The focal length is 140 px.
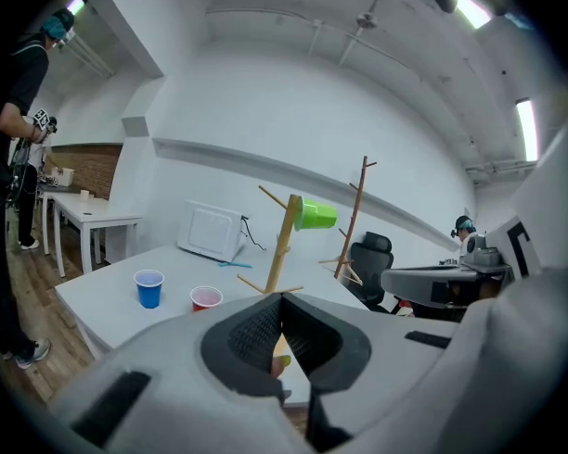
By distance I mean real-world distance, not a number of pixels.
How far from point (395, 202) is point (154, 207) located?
8.015 ft

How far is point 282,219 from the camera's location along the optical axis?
122.6 centimetres

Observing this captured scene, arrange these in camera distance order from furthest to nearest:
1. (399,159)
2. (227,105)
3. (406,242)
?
(406,242)
(399,159)
(227,105)

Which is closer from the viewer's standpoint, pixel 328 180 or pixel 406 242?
pixel 328 180

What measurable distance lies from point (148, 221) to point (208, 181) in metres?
0.761

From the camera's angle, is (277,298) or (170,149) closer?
(277,298)

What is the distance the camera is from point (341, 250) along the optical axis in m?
1.321

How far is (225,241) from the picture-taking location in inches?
24.32

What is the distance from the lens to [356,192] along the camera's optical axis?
123.8cm

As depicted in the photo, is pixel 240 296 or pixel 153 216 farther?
pixel 153 216

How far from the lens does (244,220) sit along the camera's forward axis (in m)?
0.654

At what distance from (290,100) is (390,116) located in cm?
122.3

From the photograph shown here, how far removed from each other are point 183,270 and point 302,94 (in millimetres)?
1656

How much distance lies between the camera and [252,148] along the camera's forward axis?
102.6cm

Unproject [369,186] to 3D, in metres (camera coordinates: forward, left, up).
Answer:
(1.184, -0.815, 0.378)

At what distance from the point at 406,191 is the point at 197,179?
2.165 meters

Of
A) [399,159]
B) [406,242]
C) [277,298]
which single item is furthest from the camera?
[406,242]

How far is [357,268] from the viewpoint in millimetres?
1274

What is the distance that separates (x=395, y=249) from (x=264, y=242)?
1531mm

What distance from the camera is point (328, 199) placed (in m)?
1.276

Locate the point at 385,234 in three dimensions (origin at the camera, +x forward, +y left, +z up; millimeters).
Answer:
(1391, -1146, -94)

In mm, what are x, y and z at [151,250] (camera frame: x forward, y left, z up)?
(480, 593, -111)

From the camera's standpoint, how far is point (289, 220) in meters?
0.272
